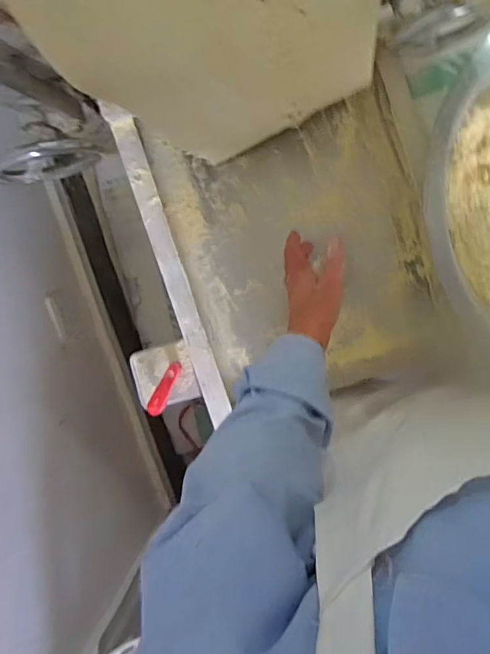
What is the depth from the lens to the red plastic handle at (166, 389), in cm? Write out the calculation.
Edges: (178, 362), (151, 416)
True size across the view: about 9.0 cm
Size in the image = sqrt((178 - 151)^2 + (416 - 362)^2) = 60 px
Focal length: about 490 px
Depth = focal length * true size / size in the image = 490 * 9.0 / 60 = 73.5 cm
